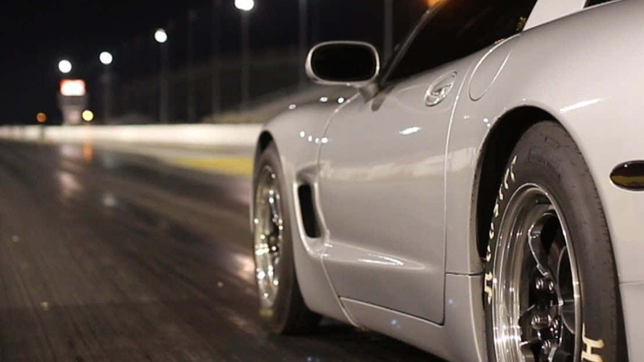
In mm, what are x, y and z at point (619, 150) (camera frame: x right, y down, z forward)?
(679, -69, 2945)

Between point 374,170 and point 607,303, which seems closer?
point 607,303

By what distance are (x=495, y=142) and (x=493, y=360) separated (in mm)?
632

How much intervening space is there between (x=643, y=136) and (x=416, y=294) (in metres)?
1.60

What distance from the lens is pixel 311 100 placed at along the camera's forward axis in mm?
6156

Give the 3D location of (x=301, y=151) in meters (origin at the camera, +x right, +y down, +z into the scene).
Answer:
(-0.09, -0.13, 5.82)

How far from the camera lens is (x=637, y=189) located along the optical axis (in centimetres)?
286

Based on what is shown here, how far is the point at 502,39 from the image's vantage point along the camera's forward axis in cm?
426

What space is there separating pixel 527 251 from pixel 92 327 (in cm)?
372

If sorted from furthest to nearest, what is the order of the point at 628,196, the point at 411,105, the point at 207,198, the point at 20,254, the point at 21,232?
1. the point at 207,198
2. the point at 21,232
3. the point at 20,254
4. the point at 411,105
5. the point at 628,196

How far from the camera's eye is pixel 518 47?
3.73 m

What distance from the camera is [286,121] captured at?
621 centimetres

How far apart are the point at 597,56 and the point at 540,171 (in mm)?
336

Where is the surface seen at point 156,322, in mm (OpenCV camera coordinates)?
(-883, 754, 6917)

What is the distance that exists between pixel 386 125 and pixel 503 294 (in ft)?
3.78

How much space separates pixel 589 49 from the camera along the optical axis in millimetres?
3236

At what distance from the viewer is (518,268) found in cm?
363

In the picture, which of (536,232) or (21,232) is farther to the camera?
(21,232)

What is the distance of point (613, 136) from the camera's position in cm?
298

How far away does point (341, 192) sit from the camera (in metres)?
5.17

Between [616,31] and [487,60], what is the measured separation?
782mm

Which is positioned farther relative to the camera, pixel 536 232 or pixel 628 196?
pixel 536 232

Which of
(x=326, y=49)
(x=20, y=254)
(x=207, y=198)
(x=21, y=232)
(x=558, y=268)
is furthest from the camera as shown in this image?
(x=207, y=198)
